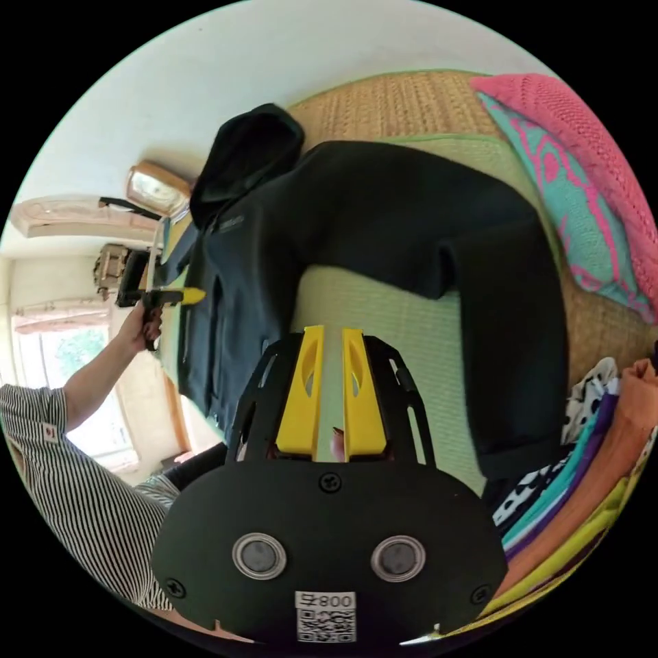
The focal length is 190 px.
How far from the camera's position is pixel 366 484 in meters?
0.04

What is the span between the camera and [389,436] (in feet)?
0.20

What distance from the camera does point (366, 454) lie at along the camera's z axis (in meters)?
0.06

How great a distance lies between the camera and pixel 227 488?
1.57 inches

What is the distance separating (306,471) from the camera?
0.05 meters

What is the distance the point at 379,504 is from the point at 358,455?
2.1 cm

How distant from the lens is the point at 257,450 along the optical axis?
56 mm

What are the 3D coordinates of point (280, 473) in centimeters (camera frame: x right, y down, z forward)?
(-1.4, 4.0, 4.6)

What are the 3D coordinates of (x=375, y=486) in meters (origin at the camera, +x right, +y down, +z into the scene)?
(0.013, 0.042, 0.043)

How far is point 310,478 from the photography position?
0.147ft

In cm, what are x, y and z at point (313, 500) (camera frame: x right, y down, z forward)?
(-0.5, 4.4, 4.0)

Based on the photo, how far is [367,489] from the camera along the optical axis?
4.2 centimetres

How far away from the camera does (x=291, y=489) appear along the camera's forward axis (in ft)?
0.14
